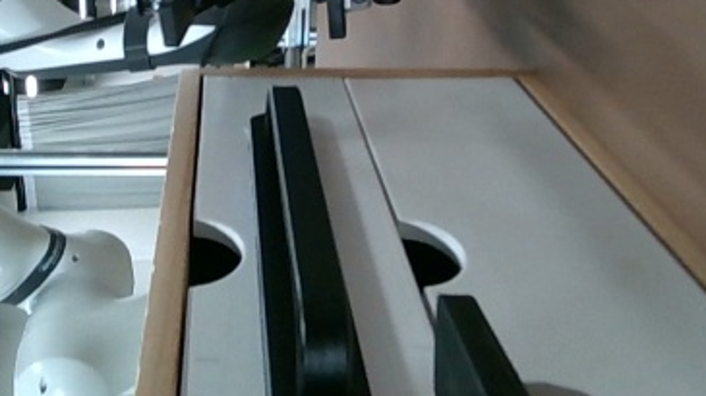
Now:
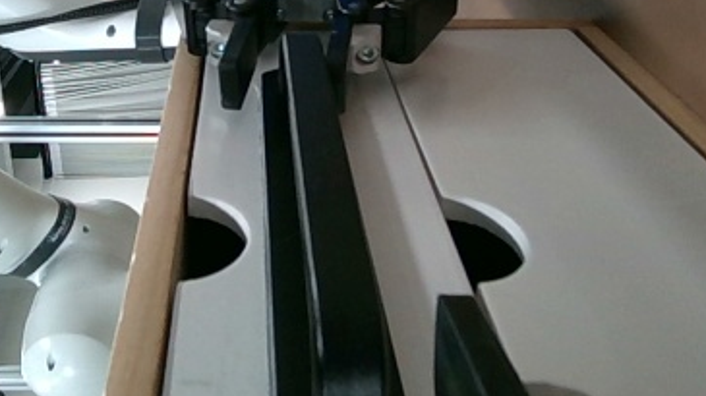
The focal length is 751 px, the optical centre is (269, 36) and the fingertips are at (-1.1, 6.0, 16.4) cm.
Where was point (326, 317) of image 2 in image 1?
[306, 305]
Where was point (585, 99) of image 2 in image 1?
[517, 137]
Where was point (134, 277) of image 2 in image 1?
[155, 277]
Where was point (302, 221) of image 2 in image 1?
[287, 237]
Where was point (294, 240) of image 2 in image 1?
[281, 252]
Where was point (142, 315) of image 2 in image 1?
[163, 310]
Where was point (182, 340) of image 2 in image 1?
[195, 332]
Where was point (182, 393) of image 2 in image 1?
[197, 367]
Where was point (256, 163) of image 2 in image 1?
[248, 192]
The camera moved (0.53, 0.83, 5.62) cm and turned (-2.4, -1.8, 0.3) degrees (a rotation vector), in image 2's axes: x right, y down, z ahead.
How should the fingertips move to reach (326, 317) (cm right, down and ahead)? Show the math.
Same point in image 1: (306, 305)
Lens distortion: small
With the camera's turn undone = (306, 305) rotated by (2.4, 1.8, -0.3) degrees = (330, 270)
Disparity in y = 270 − 317 = -47 px
Pixels from centre = 270 − 36 = 234 px
Depth = (focal length × move down − pixels from centre × move ahead) / disparity = (751 × 0.83 − 234 × 5.62) / (-47) = (623.33 − 1315.08) / (-47) = -691.75 / (-47) = 14.7 cm
Right of the camera = (x − centre x) × depth / focal length = (326 − 269) × 14.7 / 751 = 1.1 cm
Down from the camera = (y − centre y) × depth / focal length = (317 − 36) × 14.7 / 751 = 5.5 cm
Offset = (right, down, depth) − fingertips = (1.1, 5.5, 14.7) − (-1.1, 6.0, 16.4) = (2.2, -0.5, -1.7) cm
Would closing now pinch that exact spot? maybe
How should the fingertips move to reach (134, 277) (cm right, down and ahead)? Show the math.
Same point in image 1: (155, 277)
Lens distortion: small
With the camera's turn undone = (155, 277) rotated by (2.4, 1.8, -0.3) degrees = (181, 242)
Disparity in x = 181 − 134 = 47 px
Pixels from centre = 181 − 269 = -88 px
Depth = (focal length × move right − pixels from centre × move ahead) / disparity = (751 × 0.53 − (-88) × 5.62) / 47 = (398.03 − (-494.56)) / 47 = 892.59 / 47 = 19.0 cm
Right of the camera = (x − centre x) × depth / focal length = (134 − 269) × 19.0 / 751 = -3.4 cm
Down from the camera = (y − centre y) × depth / focal length = (277 − 36) × 19.0 / 751 = 6.1 cm
Offset = (right, down, depth) − fingertips = (-3.4, 6.1, 19.0) − (-1.1, 6.0, 16.4) = (-2.3, 0.1, 2.6) cm
Would closing now pinch that exact spot? no
